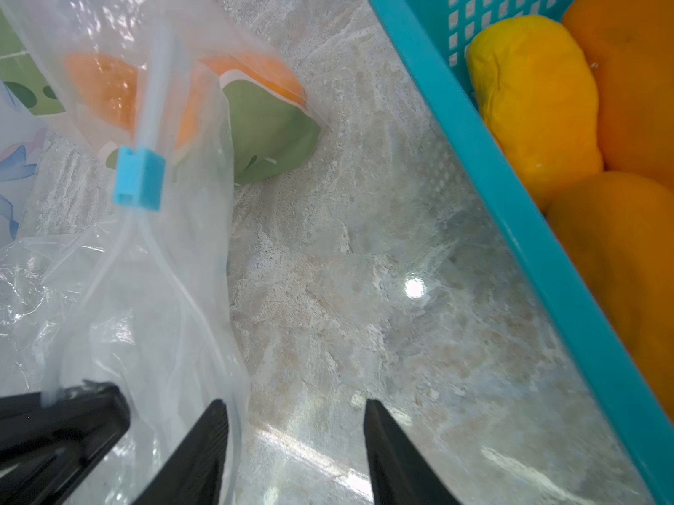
How far am I from the teal basket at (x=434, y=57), measured at the fingertips? Give it in cm.
roughly 15.0 centimetres
